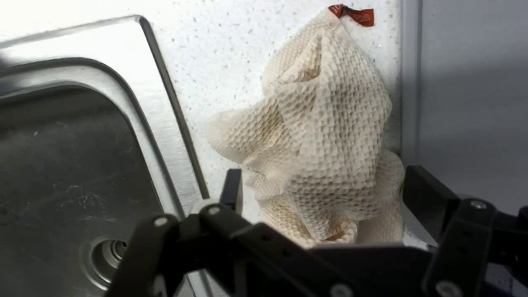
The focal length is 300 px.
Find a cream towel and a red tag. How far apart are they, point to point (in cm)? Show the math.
Cream towel: at (342, 136), depth ≈ 18.4 cm
Red tag: at (361, 17), depth ≈ 23.1 cm
Gap across the image ≈ 9.6 cm
Depth gap = 23.1 − 18.4 = 4.7 cm
Distance = √(gap across the image² + depth gap²) = √(9.6² + 4.7²) = 10.7 cm
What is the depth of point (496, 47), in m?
0.237
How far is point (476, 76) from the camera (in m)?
0.245
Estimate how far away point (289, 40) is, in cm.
23.9
